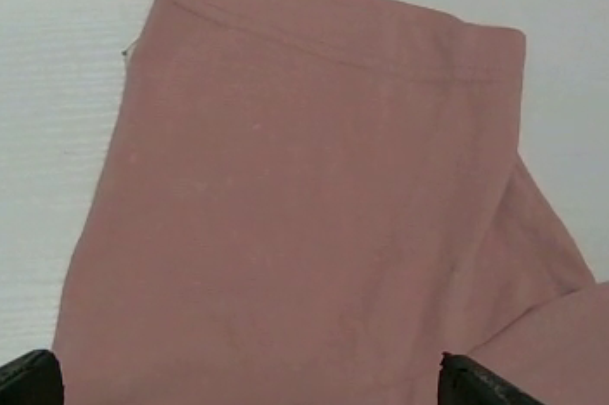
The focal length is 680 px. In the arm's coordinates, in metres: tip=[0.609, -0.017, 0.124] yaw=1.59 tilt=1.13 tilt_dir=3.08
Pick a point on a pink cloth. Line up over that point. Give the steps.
Pink cloth: pixel (320, 215)
Going straight down, the gripper lands at: (212, 402)
Offset right in the picture ≈ 0.040 m
Offset up in the picture ≈ 0.072 m
Picture right, in the arm's axes = (cos(yaw), sin(yaw)) = (cos(1.59), sin(1.59)) = (-0.019, 1.000)
Picture up, in the arm's axes = (-sin(yaw), cos(yaw)) = (-1.000, -0.019)
Move = offset right × picture right + offset up × picture up = 0.040 × (-0.019, 1.000) + 0.072 × (-1.000, -0.019) = (-0.073, 0.039) m
Goal = tip + move = (0.609, -0.017) + (-0.073, 0.039) = (0.536, 0.022) m
Distance to move = √((-0.073)² + 0.039²) = 0.083 m
Lined up before moving (within 0.02 m)? 0.083 ≥ 0.02, so no
